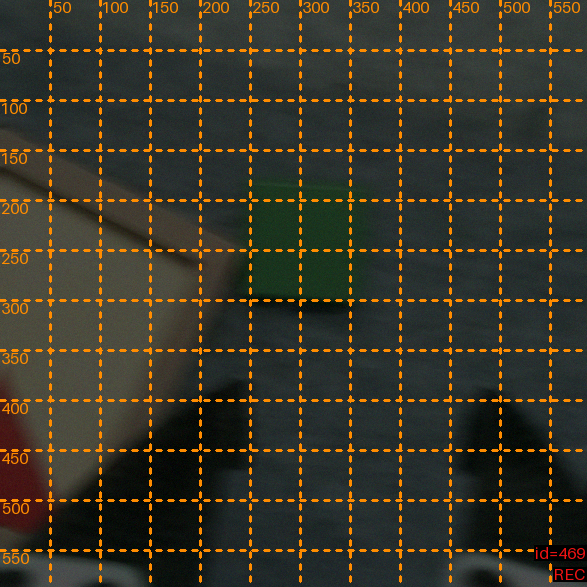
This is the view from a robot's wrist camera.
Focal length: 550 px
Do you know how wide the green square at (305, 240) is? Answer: 0.035 m
